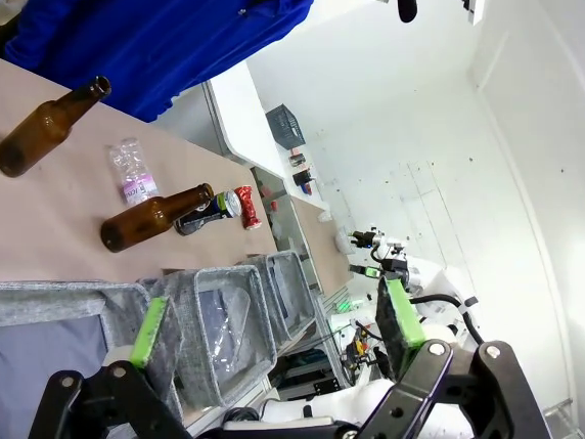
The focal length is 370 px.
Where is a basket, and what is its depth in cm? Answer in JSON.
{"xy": [283, 124], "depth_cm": 217.0}
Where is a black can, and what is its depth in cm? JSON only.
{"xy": [224, 206], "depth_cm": 70.2}
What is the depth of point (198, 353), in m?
0.501
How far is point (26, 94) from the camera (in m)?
0.468
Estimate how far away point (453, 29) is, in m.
2.451
